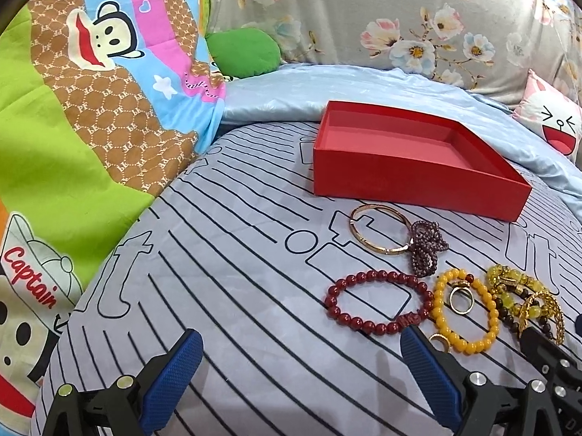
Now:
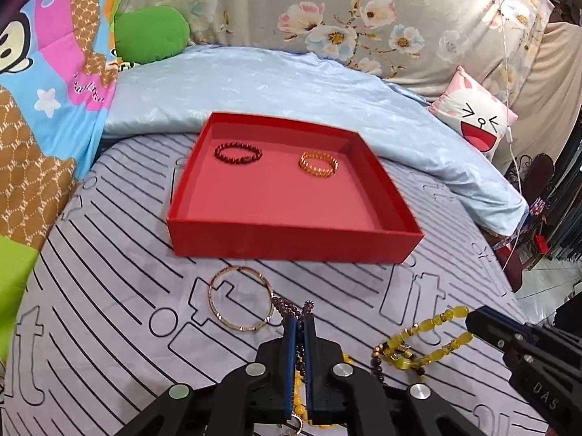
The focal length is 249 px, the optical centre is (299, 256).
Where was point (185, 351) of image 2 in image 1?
[325, 265]
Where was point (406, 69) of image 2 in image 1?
[485, 78]
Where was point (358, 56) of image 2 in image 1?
[439, 68]
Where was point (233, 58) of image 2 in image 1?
[328, 74]
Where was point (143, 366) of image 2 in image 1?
[271, 277]
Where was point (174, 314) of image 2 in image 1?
[314, 235]
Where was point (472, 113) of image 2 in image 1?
[550, 115]
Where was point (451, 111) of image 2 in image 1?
[532, 116]
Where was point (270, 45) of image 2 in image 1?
[358, 62]
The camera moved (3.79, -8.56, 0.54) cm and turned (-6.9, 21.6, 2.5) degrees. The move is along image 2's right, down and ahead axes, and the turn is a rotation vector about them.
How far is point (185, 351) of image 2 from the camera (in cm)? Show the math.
In image 1: (325, 265)
Lens distortion: too large to triangulate
Estimated depth ~ 16.5 cm
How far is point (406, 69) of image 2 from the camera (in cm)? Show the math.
In image 1: (485, 78)
Lens distortion: too large to triangulate
Estimated depth ~ 85.7 cm
